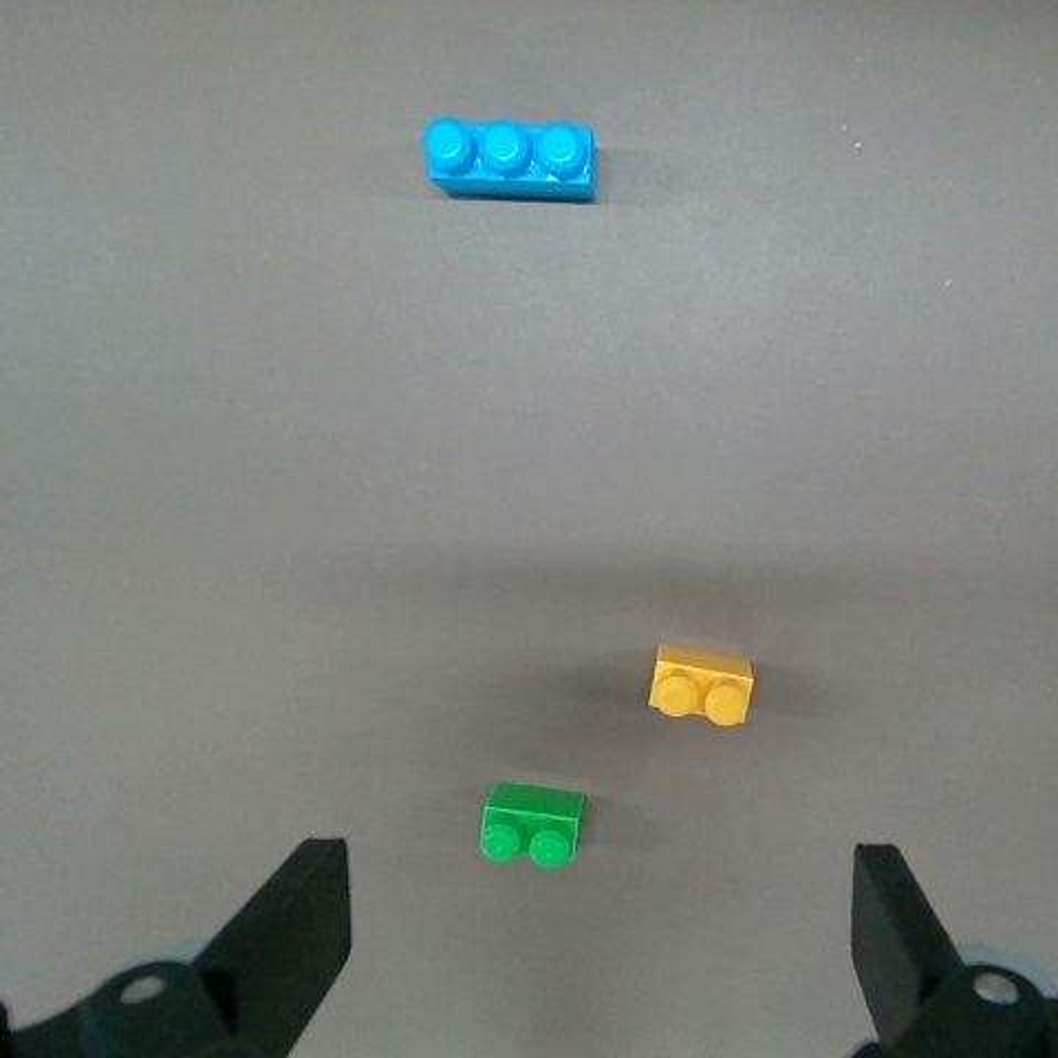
[request] Judging by the image, how wide do you think the yellow block @ (693, 682) is in inches?
[reply] approx. 1.5 inches
[request] For a 0.8 inches opening, is the green two-stud brick @ (532, 821) narrow enough? Return a boolean.
[reply] false
[request] Give an estimate of the distance between the yellow block @ (693, 682) and the green two-stud brick @ (532, 821). Give it in inches.
[reply] approx. 5.6 inches
[request] I'd like the distance from the camera to the green two-stud brick @ (532, 821). Give it in inches.
[reply] approx. 21.9 inches
[request] What's the real length of the blue three-stud brick @ (503, 159), longest dimension in inches?
[reply] approx. 3.7 inches
[request] From this photo, how wide is the blue three-stud brick @ (503, 159) in inches?
[reply] approx. 1.7 inches
